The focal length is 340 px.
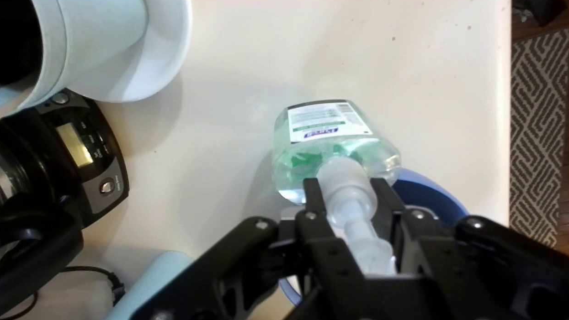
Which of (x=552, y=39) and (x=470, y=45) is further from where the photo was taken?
(x=552, y=39)

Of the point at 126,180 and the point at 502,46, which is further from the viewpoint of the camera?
the point at 126,180

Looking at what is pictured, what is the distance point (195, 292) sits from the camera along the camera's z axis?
88 millimetres

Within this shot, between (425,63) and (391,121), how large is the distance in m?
0.055

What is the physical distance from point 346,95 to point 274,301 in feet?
0.834

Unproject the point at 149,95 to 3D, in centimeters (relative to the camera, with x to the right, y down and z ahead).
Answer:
(-10.7, -5.2, 26.7)

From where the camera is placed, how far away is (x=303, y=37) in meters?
0.274

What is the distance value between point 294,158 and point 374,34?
14.6 cm

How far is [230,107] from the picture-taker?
0.301m

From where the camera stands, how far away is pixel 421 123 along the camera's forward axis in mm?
298

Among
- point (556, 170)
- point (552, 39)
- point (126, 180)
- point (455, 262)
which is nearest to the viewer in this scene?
point (455, 262)

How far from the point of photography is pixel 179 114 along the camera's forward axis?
30.6 cm

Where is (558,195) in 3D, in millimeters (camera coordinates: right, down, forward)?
(1093, 141, 1341)

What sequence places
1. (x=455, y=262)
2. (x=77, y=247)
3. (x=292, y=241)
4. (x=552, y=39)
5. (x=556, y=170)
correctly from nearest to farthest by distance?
(x=455, y=262) → (x=292, y=241) → (x=77, y=247) → (x=552, y=39) → (x=556, y=170)

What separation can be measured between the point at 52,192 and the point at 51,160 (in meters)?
0.027

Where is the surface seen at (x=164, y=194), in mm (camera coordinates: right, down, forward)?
(-122, 35, 341)

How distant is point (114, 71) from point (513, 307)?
295 millimetres

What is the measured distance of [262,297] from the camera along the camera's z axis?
0.388 feet

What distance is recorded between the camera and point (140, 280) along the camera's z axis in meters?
0.332

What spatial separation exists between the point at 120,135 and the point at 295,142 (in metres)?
0.204

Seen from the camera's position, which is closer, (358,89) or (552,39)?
(358,89)

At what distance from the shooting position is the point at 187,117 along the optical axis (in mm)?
307

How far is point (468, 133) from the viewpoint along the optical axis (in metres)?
0.300
